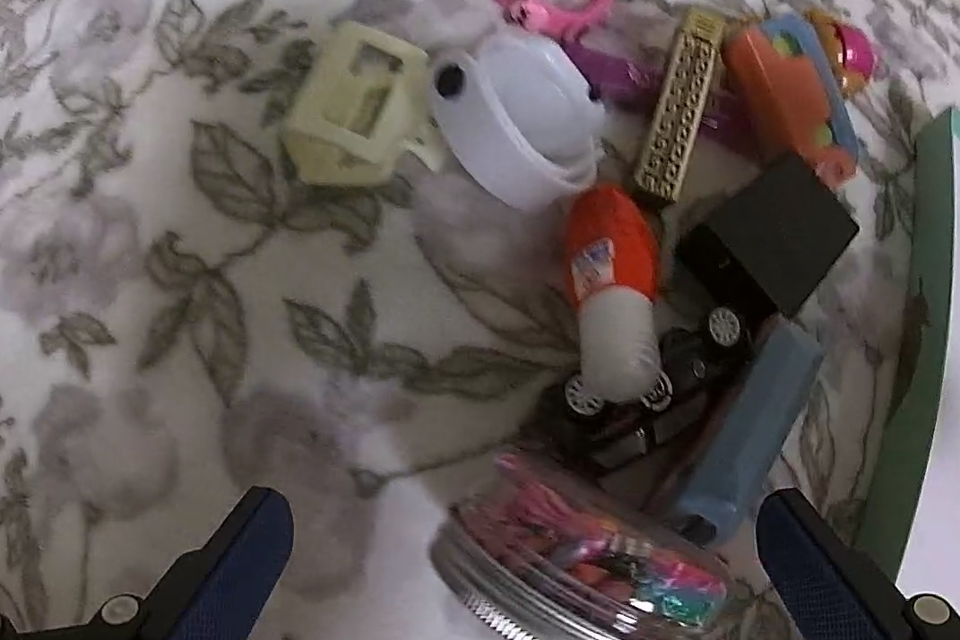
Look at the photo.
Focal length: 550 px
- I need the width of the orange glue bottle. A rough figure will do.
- 23 millimetres
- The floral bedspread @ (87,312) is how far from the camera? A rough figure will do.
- 152 millimetres
